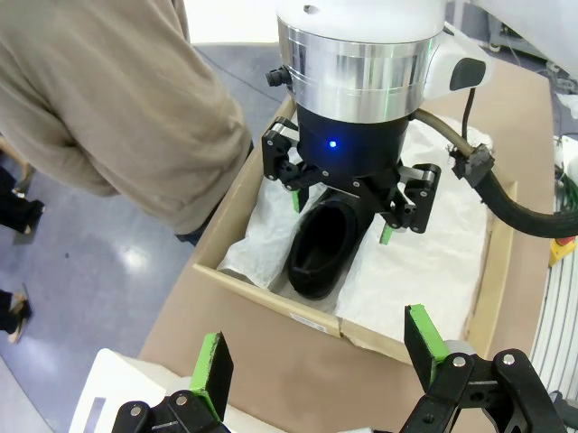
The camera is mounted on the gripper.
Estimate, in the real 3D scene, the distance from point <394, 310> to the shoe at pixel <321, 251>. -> I get 14.8 centimeters.
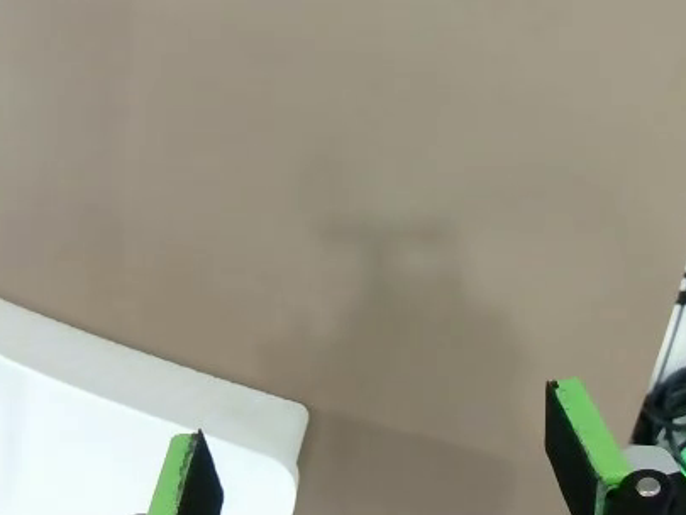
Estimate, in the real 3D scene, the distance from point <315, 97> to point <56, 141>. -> I get 20.6 centimeters.
